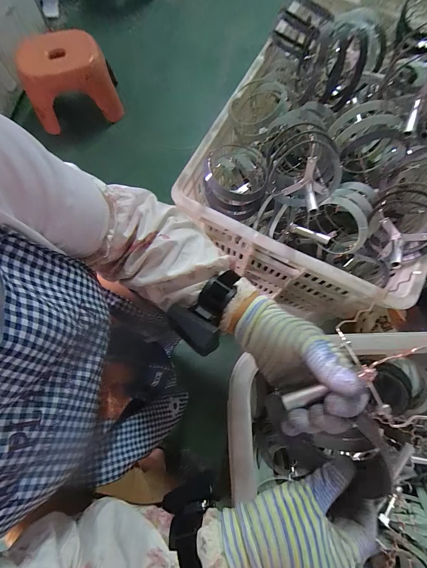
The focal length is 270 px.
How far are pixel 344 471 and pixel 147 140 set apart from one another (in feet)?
3.587

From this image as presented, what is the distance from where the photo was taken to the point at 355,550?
234mm

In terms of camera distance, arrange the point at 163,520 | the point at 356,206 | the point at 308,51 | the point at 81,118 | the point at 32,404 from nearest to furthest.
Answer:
the point at 32,404 < the point at 163,520 < the point at 356,206 < the point at 308,51 < the point at 81,118

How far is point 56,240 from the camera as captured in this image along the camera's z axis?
0.255 m

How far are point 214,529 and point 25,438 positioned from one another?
7.79 inches

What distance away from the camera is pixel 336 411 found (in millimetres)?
217

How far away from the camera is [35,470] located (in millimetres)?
229

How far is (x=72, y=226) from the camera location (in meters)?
0.254

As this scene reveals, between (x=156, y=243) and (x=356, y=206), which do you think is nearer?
(x=156, y=243)

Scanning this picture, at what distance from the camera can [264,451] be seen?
589 millimetres

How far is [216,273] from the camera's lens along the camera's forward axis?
1.056 feet

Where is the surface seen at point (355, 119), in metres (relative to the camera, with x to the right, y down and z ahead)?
(0.235, -0.272, 0.437)

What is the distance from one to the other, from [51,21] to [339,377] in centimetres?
170.3

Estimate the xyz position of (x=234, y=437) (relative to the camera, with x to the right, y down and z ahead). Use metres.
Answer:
(0.031, 0.229, 0.395)

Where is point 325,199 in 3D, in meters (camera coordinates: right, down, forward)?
(0.191, -0.144, 0.451)

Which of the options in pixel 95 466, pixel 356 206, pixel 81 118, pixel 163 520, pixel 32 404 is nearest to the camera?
pixel 32 404

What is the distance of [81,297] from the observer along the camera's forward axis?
0.923 ft

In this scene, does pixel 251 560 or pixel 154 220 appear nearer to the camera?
pixel 251 560

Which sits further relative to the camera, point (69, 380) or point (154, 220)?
point (154, 220)

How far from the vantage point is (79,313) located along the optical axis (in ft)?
0.876

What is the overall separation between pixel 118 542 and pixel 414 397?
587 mm

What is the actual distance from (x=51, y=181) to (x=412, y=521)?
0.792 m

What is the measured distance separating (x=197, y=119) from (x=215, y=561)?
1725 mm
